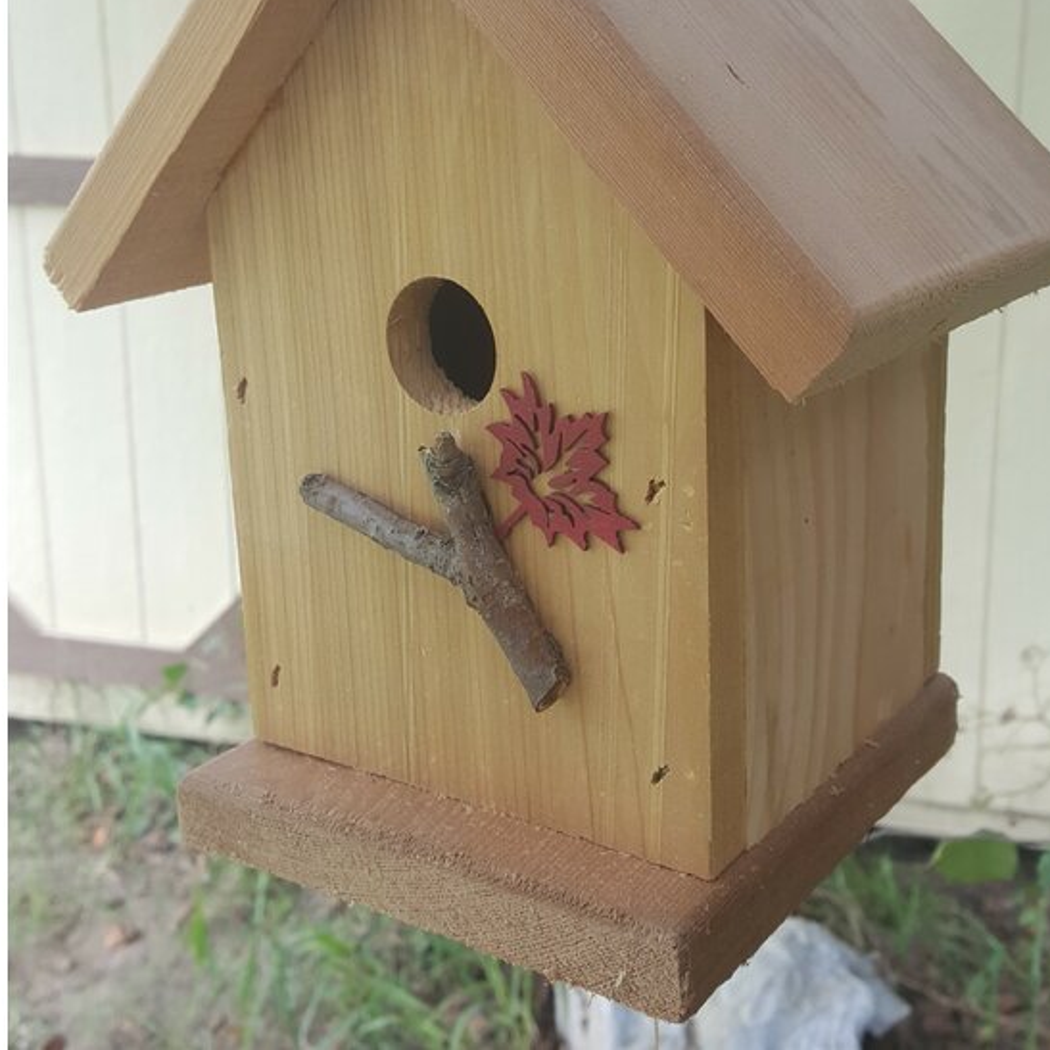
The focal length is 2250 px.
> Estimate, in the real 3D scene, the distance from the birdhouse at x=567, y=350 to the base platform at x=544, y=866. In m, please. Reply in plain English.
As the crow flies, the birdhouse at x=567, y=350 to the base platform at x=544, y=866 is 0.108 meters.
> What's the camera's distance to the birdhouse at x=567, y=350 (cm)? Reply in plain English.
From the viewpoint of this photo, the birdhouse at x=567, y=350 is 44.7 centimeters away.
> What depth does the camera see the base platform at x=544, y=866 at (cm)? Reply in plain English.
The base platform at x=544, y=866 lies at roughly 46.3 centimeters from the camera.
